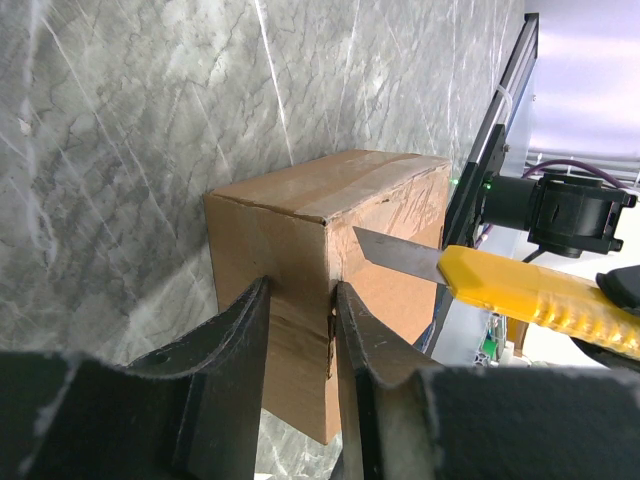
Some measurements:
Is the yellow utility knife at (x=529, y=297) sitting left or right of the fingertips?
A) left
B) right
B
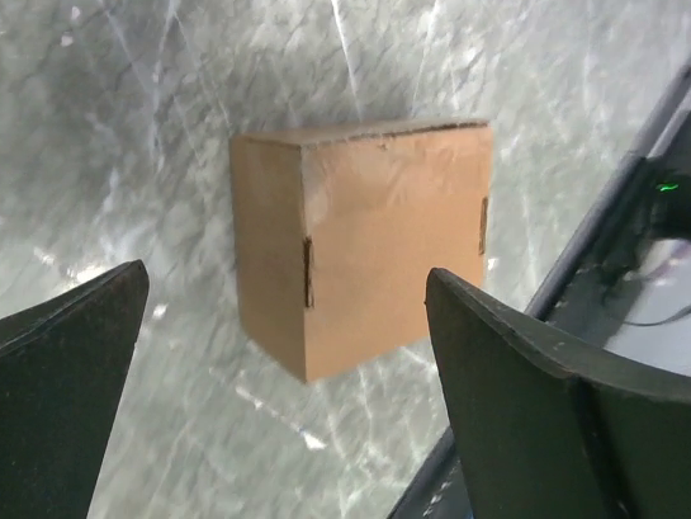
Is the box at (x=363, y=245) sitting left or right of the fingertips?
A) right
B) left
A
